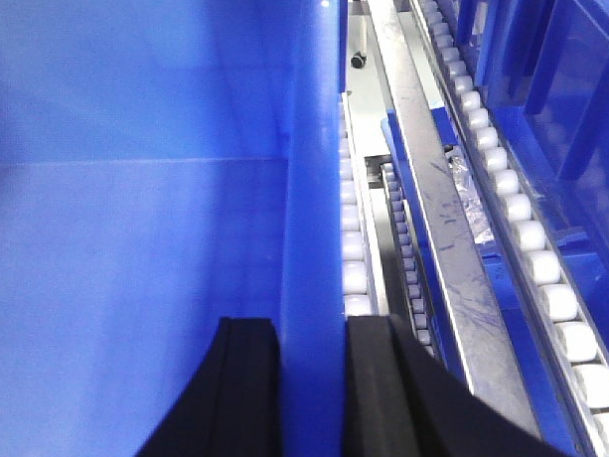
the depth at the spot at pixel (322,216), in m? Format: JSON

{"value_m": 0.130}

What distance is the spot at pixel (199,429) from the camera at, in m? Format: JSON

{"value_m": 0.075}

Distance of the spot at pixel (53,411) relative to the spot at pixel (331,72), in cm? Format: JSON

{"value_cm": 23.7}

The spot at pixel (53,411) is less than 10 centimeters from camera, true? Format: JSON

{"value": false}

